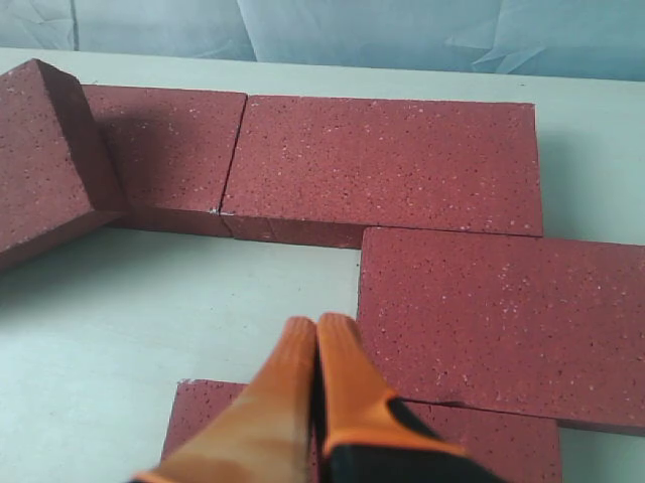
Prompt: Compared to the spot at pixel (x=253, y=430), how much farther from the lens is the spot at pixel (x=289, y=21) in centimetres?
Response: 40.9 cm.

Prompt: distance from the spot at pixel (x=47, y=264) to the spot at pixel (x=474, y=327) in centimetres?
Response: 35.4 cm.

Prompt: Tell me: the spot at pixel (x=135, y=33) or the spot at pixel (x=36, y=433), which is nearer the camera?
Response: The spot at pixel (x=36, y=433).

Prompt: Find the distance between the spot at pixel (x=47, y=264) and the camera. [centimetres]
Response: 43.2 cm.

Prompt: farther from camera: the spot at pixel (x=474, y=327) or the spot at pixel (x=254, y=162)?
Response: The spot at pixel (x=254, y=162).

Prompt: Not the pixel distance, the real one: how far is the spot at pixel (x=254, y=162) from the spot at pixel (x=36, y=433) in centimetres?
Response: 25.9 cm.

Prompt: The spot at pixel (x=253, y=430) and the spot at pixel (x=289, y=21): distance in centimetres?
Response: 46.5 cm.

